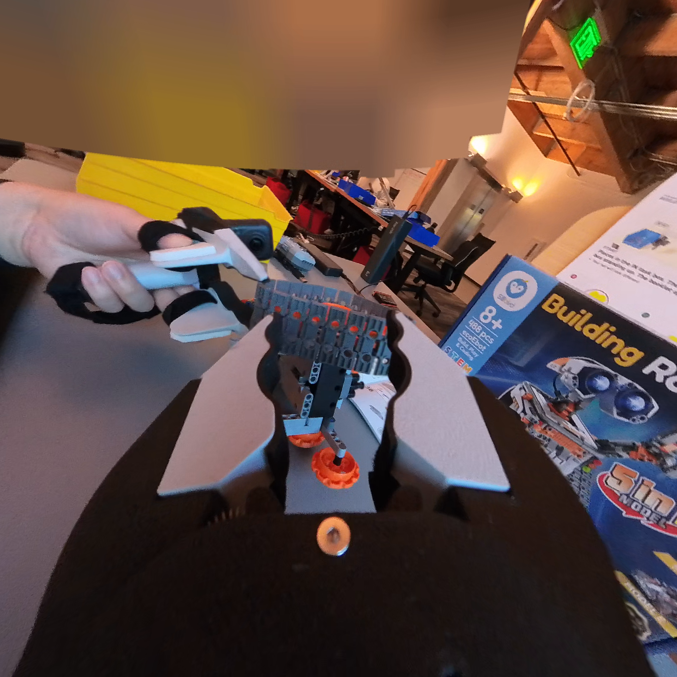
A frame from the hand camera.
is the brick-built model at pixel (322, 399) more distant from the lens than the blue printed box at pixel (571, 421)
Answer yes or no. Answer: no
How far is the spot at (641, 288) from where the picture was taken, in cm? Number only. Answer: 33.8
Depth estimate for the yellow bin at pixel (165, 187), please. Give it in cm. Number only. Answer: 41.4
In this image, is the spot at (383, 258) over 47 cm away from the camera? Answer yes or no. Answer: yes
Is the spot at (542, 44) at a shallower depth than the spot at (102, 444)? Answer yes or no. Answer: no
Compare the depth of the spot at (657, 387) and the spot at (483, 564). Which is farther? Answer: spot at (657, 387)
